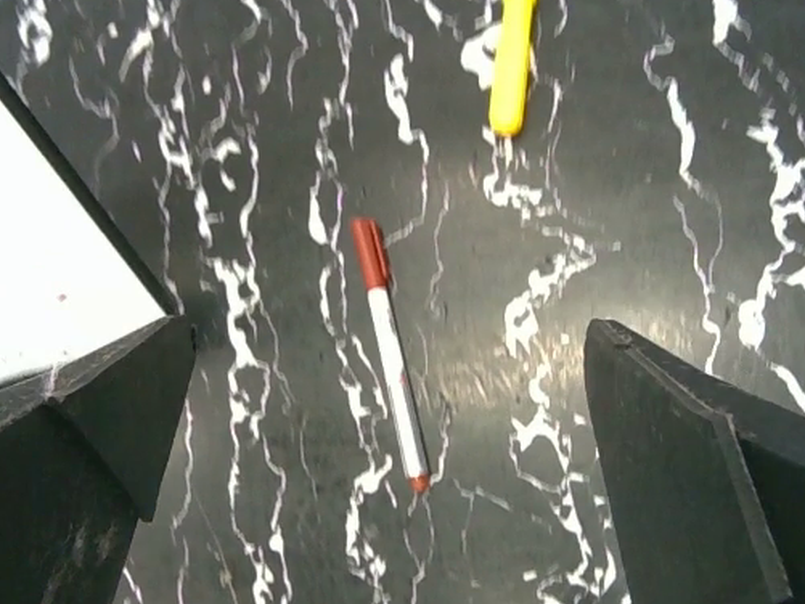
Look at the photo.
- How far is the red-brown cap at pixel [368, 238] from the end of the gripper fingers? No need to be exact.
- Approx. 219 mm.
